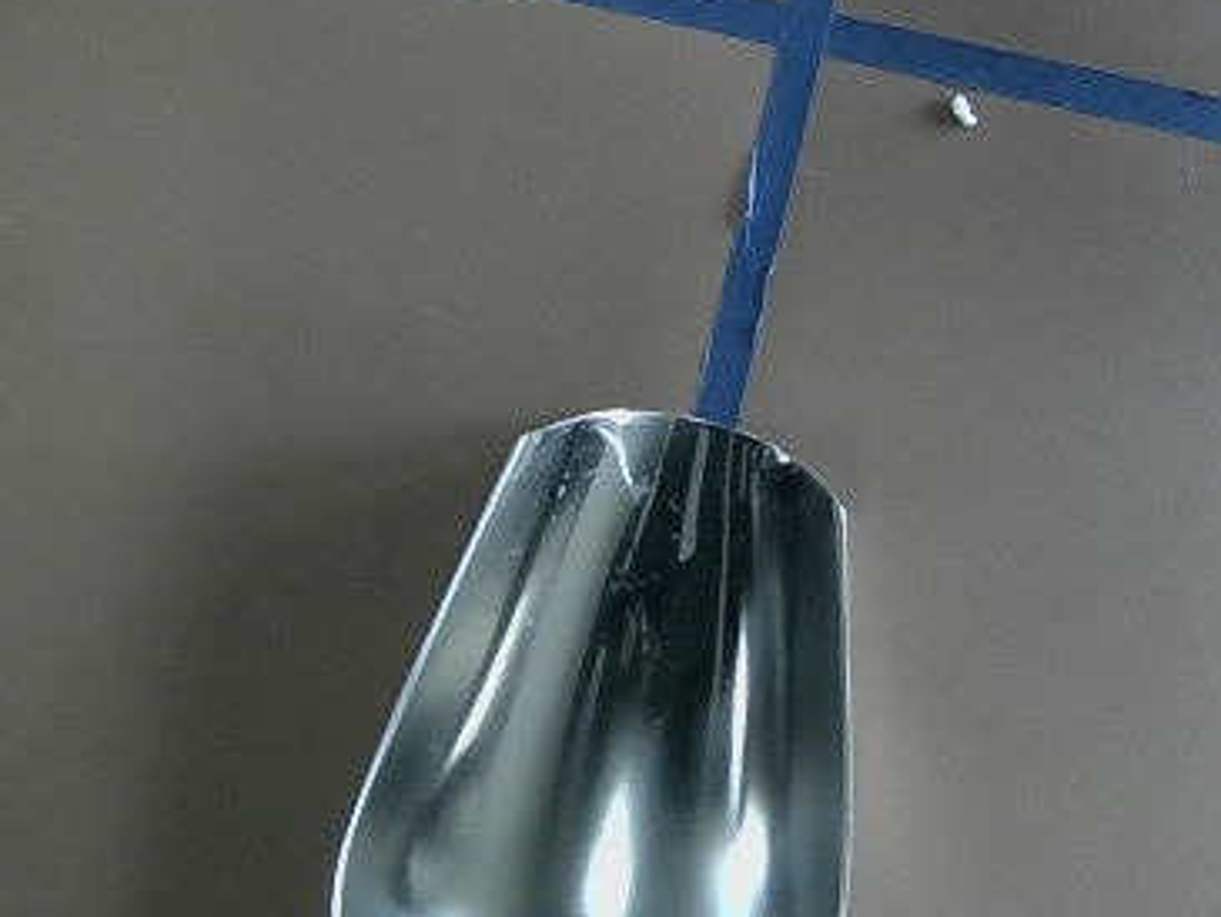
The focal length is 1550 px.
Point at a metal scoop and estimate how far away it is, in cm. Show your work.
Pixel: (593, 865)
Edges: (346, 838), (848, 838)
Apparent size = 848 - 346 = 502 px
Actual size ≈ 9.9 cm
Distance from the camera = focal length * actual size / apparent size = 1550 * 9.9 / 502 = 30.6 cm
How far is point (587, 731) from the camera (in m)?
0.316
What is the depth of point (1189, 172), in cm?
34.3
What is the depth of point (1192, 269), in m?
0.342
